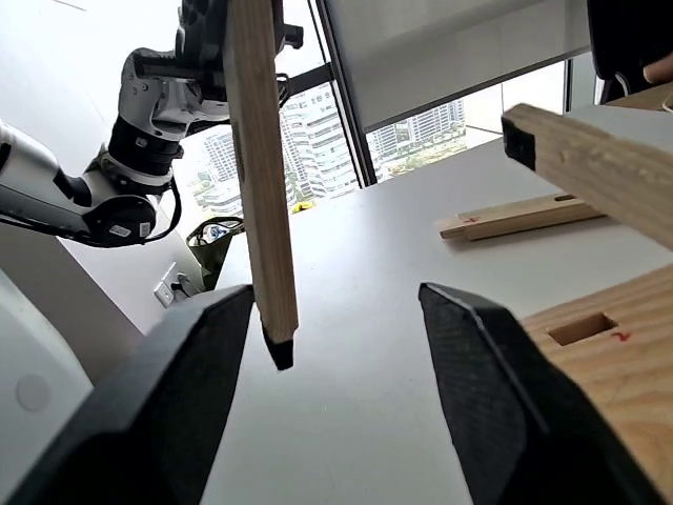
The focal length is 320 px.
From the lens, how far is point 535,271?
0.283 m

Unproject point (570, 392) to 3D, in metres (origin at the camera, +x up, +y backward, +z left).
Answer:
(-0.021, -0.055, -0.040)

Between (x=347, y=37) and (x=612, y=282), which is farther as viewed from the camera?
(x=347, y=37)

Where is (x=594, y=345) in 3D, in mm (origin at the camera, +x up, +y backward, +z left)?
(-42, -181, -147)

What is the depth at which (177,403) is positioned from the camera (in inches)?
2.40

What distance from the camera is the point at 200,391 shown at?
0.068 m

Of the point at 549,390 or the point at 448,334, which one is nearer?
the point at 549,390

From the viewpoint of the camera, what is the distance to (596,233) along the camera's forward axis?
296 mm

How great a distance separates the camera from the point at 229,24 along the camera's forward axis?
0.115 metres

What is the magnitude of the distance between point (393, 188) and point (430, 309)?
1.621ft

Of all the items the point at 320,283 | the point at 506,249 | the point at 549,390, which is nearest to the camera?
the point at 549,390

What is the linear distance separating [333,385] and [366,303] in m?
0.098

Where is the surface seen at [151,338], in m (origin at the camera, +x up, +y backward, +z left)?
(-0.014, -0.066, 0.038)

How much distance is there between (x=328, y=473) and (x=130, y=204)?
1.091 feet

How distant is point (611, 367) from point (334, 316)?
0.218 m

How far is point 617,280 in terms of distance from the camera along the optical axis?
0.809 feet

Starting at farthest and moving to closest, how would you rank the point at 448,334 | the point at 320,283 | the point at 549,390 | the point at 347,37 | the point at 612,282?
the point at 347,37 > the point at 320,283 > the point at 612,282 > the point at 448,334 > the point at 549,390

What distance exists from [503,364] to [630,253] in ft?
0.976

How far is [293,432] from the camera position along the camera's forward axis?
0.235m

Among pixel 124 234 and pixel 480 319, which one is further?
pixel 124 234

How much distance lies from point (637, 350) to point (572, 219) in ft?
0.618

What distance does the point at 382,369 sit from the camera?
254 mm

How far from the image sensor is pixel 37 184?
0.974 feet
